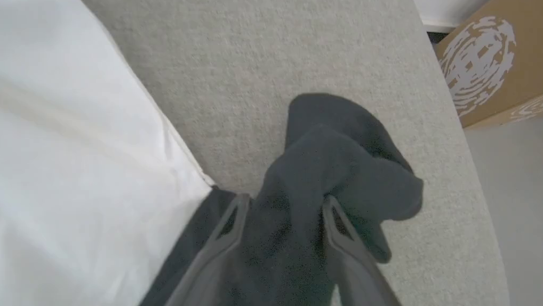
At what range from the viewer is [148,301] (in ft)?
0.362

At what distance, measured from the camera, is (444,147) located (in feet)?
0.648

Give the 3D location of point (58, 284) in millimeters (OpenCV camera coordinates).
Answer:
(-86, 53, 104)

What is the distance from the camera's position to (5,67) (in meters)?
0.115

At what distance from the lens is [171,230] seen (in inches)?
4.76

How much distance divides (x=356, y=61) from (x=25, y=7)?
18.8cm

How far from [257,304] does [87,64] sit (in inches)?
5.29

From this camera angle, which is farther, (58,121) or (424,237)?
(424,237)

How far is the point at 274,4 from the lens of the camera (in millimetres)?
186

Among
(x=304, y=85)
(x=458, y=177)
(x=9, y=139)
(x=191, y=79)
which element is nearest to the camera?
(x=9, y=139)

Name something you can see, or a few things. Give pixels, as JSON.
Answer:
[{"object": "bunched black sleeve", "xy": [338, 158]}]

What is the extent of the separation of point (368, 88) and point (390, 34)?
6.8 centimetres

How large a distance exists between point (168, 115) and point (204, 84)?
27 millimetres

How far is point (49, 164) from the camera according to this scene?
0.372 ft

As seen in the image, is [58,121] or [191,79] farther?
[191,79]

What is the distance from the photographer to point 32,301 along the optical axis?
0.324ft

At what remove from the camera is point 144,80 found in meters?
0.140

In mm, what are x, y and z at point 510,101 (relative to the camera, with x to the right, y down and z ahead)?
(506, -111, 526)
